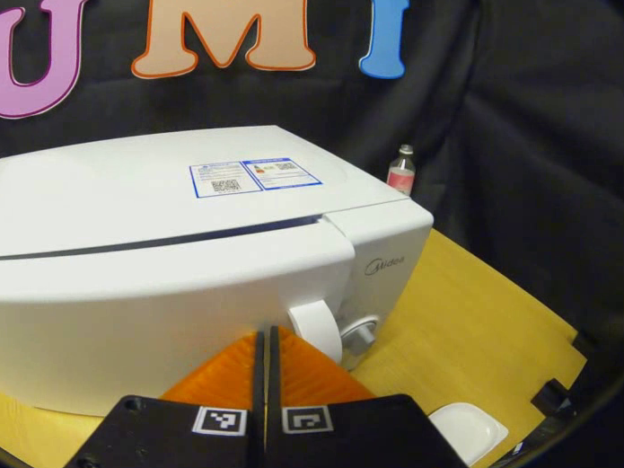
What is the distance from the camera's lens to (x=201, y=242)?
11.9 cm

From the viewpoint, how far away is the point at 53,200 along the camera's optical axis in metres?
0.12

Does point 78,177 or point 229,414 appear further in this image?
point 78,177

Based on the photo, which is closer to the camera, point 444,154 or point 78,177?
point 78,177

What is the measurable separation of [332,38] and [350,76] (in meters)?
0.10

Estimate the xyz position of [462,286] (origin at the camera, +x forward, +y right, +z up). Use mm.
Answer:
(451, 269, -110)

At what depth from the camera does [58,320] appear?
8.2cm

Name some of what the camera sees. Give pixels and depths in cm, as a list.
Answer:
- microwave door (120, 300): 9.1 cm
- round handle (316, 327): 13.8 cm

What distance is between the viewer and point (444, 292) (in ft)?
1.44

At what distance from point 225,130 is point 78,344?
27.9 cm

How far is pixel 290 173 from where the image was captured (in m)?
0.20

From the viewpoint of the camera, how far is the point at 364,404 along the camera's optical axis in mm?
74

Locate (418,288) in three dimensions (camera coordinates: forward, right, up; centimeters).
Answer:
(44.7, 17.8, -10.4)

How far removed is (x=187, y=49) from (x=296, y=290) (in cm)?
48.1

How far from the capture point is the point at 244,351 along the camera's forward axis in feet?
0.38

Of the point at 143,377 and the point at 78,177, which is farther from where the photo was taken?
the point at 78,177

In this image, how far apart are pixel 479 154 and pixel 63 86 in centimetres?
108.6

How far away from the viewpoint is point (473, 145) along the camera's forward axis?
2.553ft
